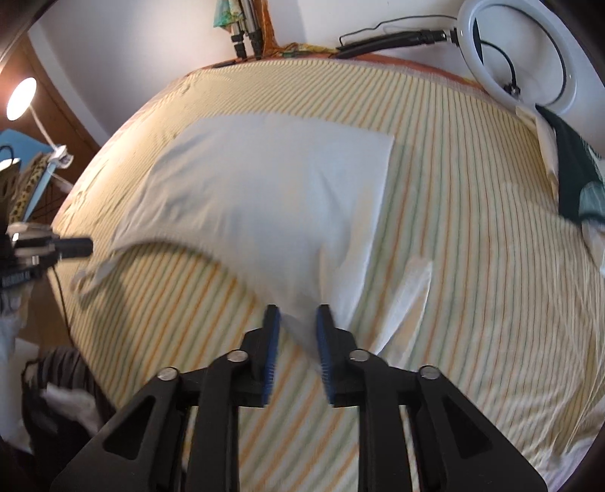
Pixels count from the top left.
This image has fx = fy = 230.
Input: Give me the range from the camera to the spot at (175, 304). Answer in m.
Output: The depth is 0.14 m.
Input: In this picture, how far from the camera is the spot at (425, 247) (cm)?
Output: Estimated at 13 cm.
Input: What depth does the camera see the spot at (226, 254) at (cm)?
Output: It's roughly 14 cm from the lens.
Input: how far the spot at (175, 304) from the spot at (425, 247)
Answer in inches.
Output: 7 in
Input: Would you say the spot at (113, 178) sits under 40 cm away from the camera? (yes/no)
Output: yes
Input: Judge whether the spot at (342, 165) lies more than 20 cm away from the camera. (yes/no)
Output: no
